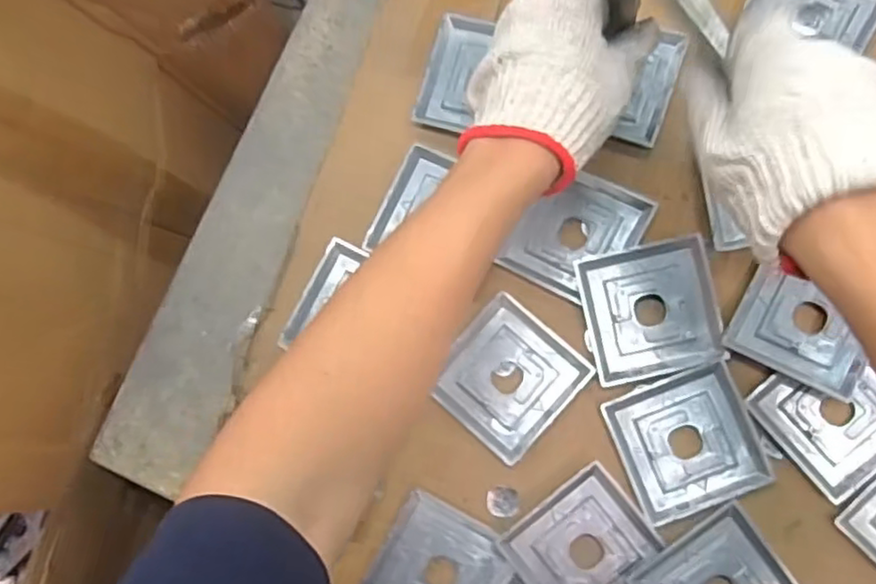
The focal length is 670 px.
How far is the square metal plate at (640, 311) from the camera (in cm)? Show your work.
Edge pixels: (585, 339), (718, 308)
True size ~ 9.5 cm
Apparent size = sqrt((718 - 585)**2 + (339 - 308)**2) = 137 px
Distance = focal length * true size / apparent size = 670 * 9.5 / 137 = 46.5 cm
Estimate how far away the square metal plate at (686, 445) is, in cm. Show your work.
Edge pixels: (661, 380), (713, 507)
True size ~ 9.3 cm
Apparent size = sqrt((713 - 661)**2 + (507 - 380)**2) = 137 px
Distance = focal length * true size / apparent size = 670 * 9.3 / 137 = 45.5 cm
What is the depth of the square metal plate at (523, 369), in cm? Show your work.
Edge pixels: (550, 330), (463, 427)
True size ~ 9.4 cm
Apparent size = sqrt((550 - 463)**2 + (427 - 330)**2) = 130 px
Distance = focal length * true size / apparent size = 670 * 9.4 / 130 = 48.4 cm
